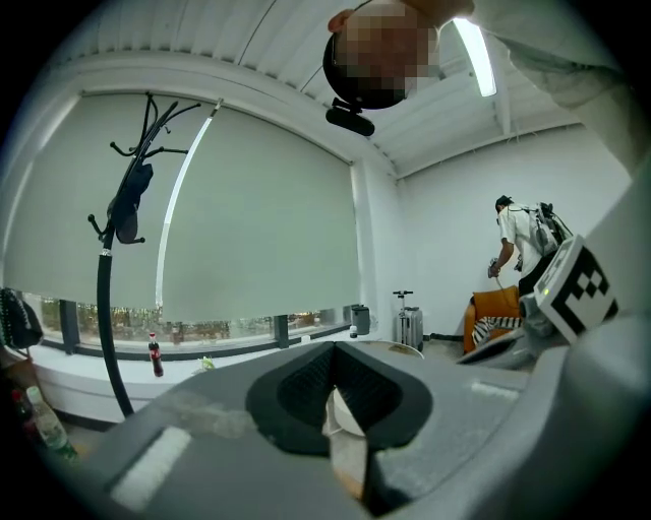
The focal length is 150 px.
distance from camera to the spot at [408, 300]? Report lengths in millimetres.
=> 1947 millimetres
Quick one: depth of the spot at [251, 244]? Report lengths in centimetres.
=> 98.8 centimetres
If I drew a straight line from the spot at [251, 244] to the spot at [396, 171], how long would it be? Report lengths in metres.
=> 2.507 metres
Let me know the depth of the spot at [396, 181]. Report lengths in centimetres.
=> 236.3 centimetres
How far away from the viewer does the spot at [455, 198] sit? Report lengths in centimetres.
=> 173.0 centimetres
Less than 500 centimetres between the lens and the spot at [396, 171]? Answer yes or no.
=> yes
